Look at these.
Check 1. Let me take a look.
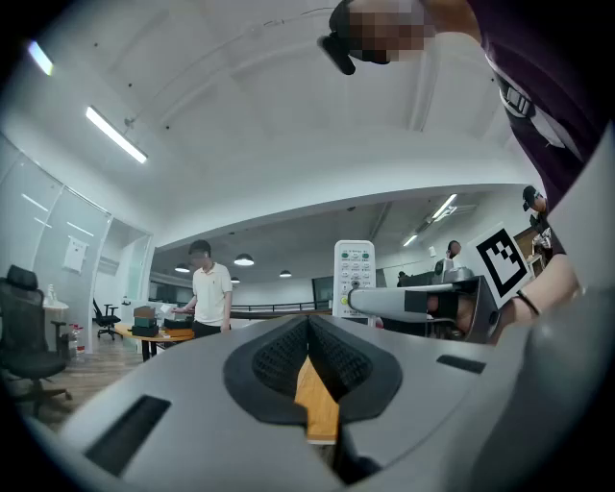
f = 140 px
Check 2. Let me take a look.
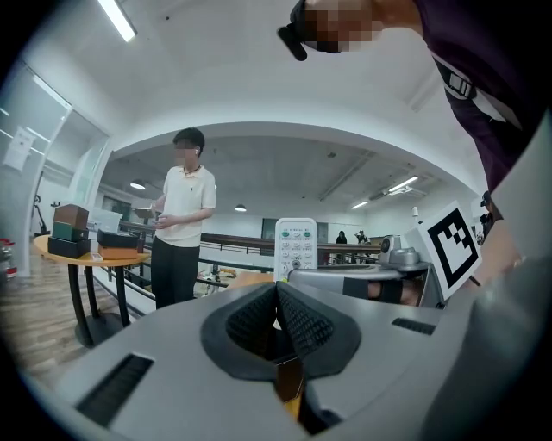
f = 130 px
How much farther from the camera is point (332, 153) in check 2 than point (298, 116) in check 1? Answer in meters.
0.98
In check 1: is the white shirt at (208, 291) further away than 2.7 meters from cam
no
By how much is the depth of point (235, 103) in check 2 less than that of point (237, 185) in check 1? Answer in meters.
0.85
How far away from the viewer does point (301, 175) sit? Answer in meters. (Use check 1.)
1.76
